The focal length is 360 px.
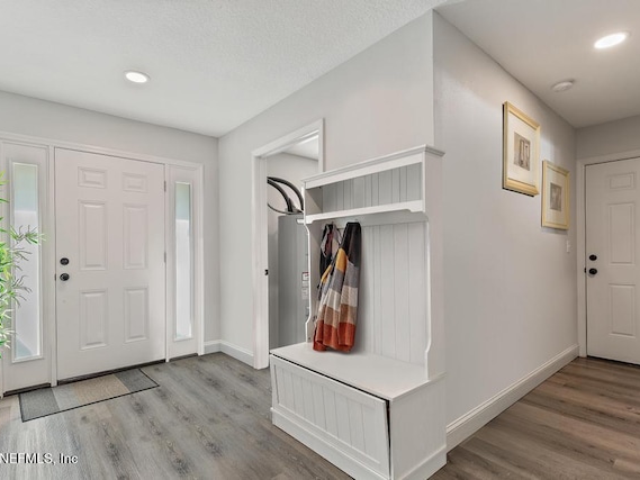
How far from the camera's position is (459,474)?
1.82 metres

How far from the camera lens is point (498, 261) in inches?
96.5

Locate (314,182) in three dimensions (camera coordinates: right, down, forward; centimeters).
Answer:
(-4, -38, 236)

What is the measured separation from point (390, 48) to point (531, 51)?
957mm

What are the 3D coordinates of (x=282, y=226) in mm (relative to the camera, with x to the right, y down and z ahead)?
(-391, -141, 3767)

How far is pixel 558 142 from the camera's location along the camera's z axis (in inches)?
135

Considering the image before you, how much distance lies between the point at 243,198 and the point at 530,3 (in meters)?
2.66

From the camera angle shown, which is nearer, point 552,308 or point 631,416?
point 631,416

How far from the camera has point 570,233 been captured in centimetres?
370

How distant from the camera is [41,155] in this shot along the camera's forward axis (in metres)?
2.97

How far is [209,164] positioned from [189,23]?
2.04 metres

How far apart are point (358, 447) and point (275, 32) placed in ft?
7.67

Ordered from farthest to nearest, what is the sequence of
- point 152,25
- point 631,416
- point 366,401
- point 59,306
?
point 59,306
point 631,416
point 152,25
point 366,401

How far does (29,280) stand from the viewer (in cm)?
291

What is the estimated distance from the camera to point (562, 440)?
2.16 m

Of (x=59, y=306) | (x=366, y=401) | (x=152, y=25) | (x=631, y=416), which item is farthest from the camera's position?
(x=59, y=306)

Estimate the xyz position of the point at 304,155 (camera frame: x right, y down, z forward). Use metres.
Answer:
(-0.21, -1.10, 4.73)

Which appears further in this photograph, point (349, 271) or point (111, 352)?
point (111, 352)

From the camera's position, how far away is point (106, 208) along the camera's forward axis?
330 centimetres

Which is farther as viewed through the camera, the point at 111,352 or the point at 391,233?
the point at 111,352

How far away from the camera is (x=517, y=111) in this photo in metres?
2.68

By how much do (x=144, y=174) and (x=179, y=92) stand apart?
1.00 meters

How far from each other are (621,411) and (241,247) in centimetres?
327
